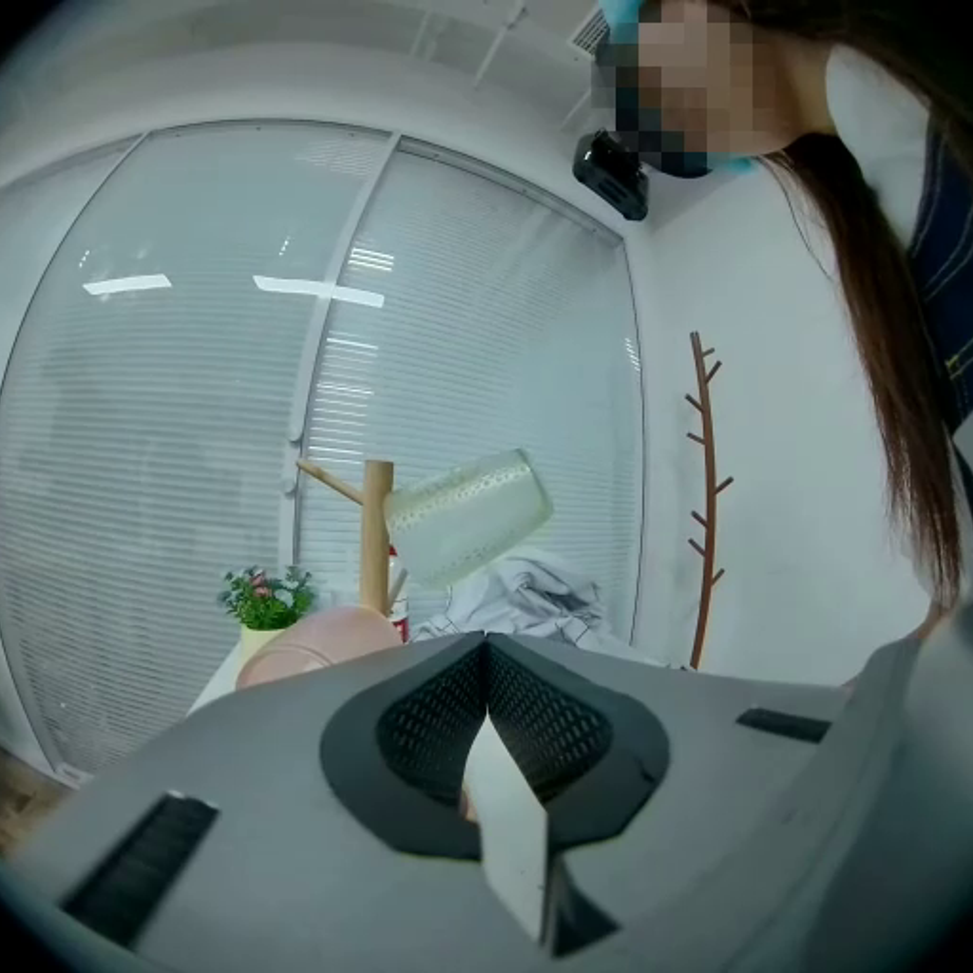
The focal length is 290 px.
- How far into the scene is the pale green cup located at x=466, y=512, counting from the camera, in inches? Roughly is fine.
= 7
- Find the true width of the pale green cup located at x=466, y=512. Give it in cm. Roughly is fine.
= 6
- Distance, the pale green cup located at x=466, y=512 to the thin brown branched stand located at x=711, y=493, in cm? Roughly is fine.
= 99
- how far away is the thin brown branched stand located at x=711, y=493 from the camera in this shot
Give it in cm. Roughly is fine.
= 81
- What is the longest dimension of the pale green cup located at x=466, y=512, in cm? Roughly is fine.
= 10
